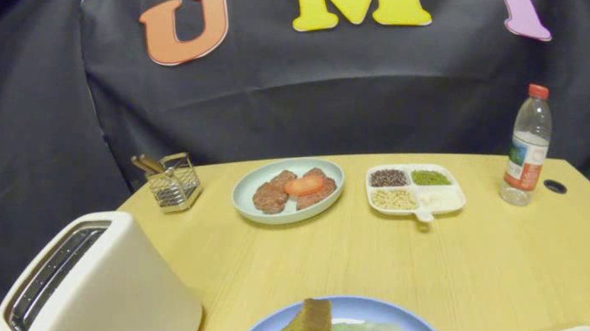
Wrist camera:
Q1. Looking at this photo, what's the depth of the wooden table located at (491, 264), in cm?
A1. 26.1

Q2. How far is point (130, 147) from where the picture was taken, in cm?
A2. 85.0

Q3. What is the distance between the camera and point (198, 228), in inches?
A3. 17.6

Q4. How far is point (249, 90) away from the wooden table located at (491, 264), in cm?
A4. 71.0

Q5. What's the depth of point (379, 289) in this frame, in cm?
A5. 26.7

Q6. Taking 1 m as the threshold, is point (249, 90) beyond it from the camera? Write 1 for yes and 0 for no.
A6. 0

